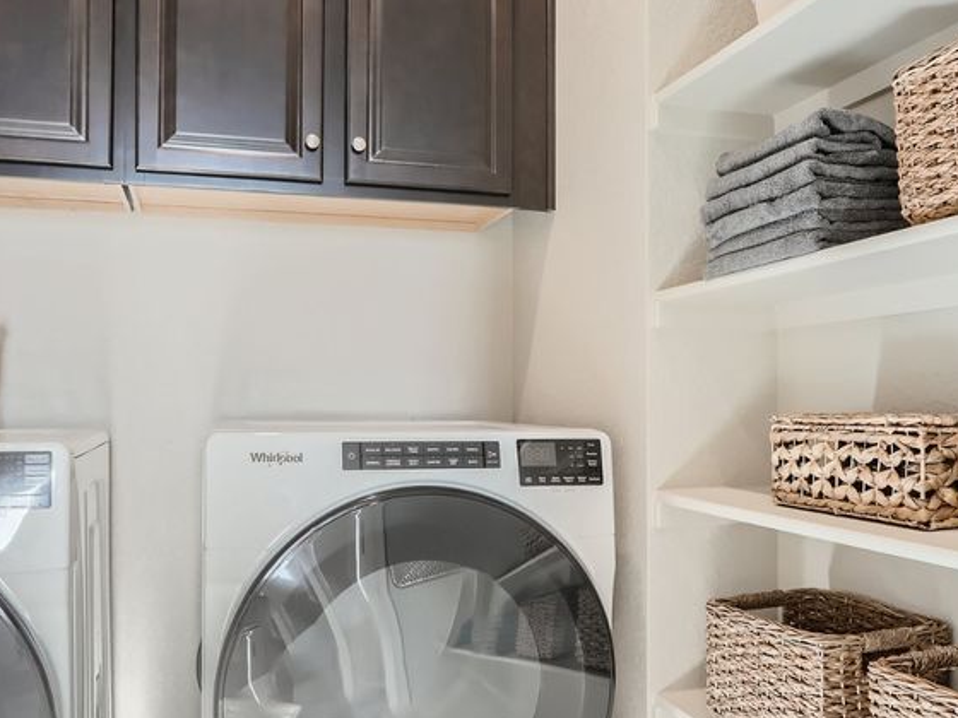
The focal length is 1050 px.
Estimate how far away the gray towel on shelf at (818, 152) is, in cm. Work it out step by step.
Edge pixels: (711, 181), (893, 149)
Actual span ≈ 22.7 cm
Apparent span = √((893 - 711)² + (181 - 149)²) = 185 px
Distance = focal length × actual span / apparent span = 1050 × 22.7 / 185 = 128.8 cm
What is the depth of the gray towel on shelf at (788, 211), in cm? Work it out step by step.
Edge pixels: (705, 231), (896, 198)
Actual span ≈ 23.8 cm
Apparent span = √((896 - 705)² + (231 - 198)²) = 194 px
Distance = focal length × actual span / apparent span = 1050 × 23.8 / 194 = 128.8 cm
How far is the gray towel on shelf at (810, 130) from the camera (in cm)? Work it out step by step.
Edge pixels: (715, 165), (895, 137)
Actual span ≈ 22.3 cm
Apparent span = √((895 - 715)² + (165 - 137)²) = 182 px
Distance = focal length × actual span / apparent span = 1050 × 22.3 / 182 = 128.7 cm
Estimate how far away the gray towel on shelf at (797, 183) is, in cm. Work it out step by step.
Edge pixels: (704, 204), (898, 175)
Actual span ≈ 23.9 cm
Apparent span = √((898 - 704)² + (204 - 175)²) = 196 px
Distance = focal length × actual span / apparent span = 1050 × 23.9 / 196 = 128.0 cm
